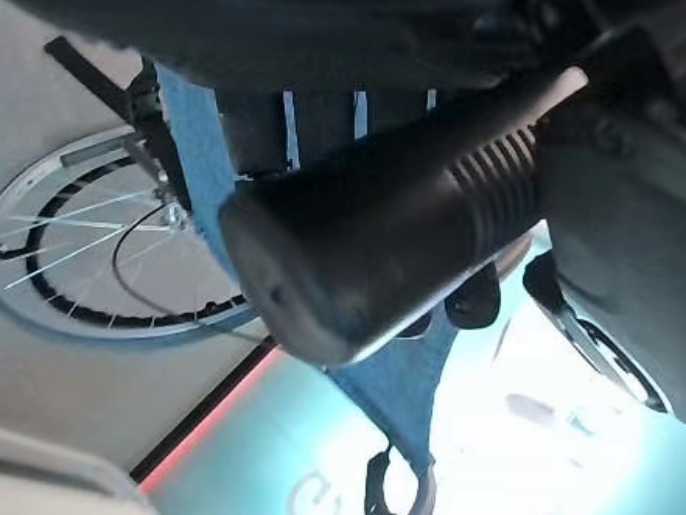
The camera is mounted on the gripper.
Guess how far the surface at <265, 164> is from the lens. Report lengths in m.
0.122

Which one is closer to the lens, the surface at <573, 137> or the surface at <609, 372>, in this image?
surface at <573, 137>

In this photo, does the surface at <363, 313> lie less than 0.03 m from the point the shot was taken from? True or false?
false

